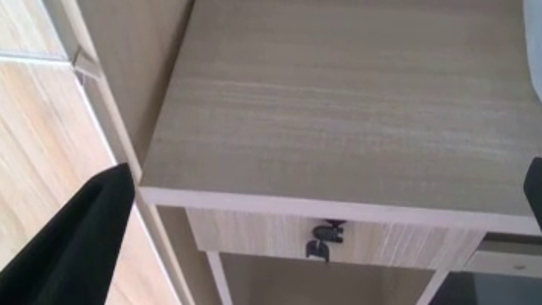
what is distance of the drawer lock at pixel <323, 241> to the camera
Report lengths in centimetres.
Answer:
48.6 cm from the camera.
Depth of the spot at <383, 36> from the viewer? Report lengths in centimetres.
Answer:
I'd estimate 56.9 cm.
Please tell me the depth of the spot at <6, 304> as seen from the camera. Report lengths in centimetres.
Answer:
Roughly 8.6 cm from the viewpoint.
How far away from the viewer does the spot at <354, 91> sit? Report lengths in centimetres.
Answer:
The depth is 51.7 cm.
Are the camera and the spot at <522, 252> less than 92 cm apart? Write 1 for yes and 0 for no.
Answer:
1
